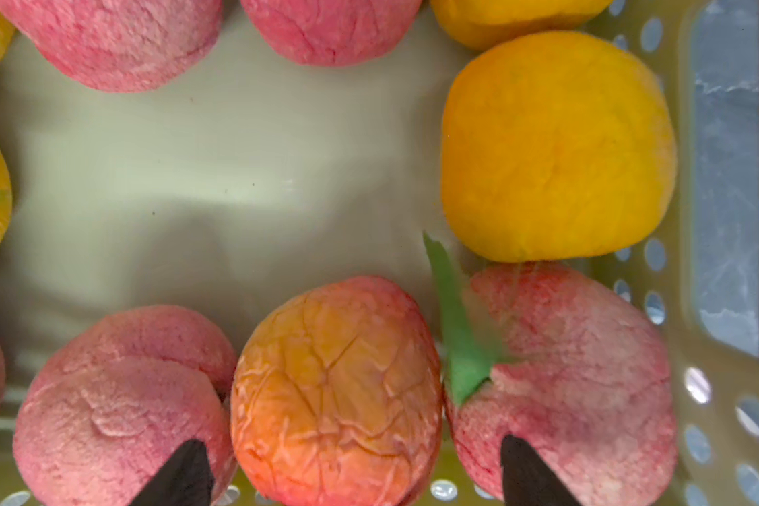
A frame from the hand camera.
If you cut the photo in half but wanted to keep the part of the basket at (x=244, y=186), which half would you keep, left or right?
left

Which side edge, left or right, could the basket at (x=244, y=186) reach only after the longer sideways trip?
right

